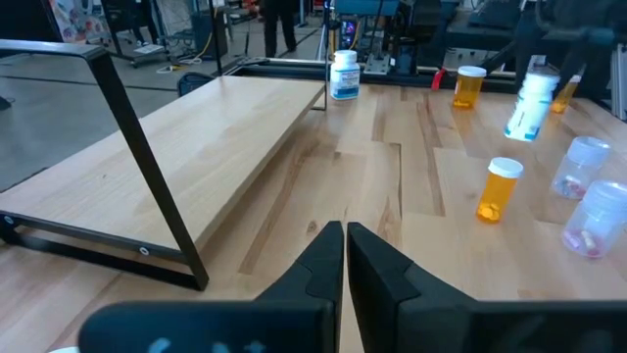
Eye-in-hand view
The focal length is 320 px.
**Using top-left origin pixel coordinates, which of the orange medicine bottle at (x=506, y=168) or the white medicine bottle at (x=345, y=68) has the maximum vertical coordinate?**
The orange medicine bottle.

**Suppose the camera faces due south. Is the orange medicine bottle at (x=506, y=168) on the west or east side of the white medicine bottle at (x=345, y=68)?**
West.

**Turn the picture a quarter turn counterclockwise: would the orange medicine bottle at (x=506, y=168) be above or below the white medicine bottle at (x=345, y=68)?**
Above.

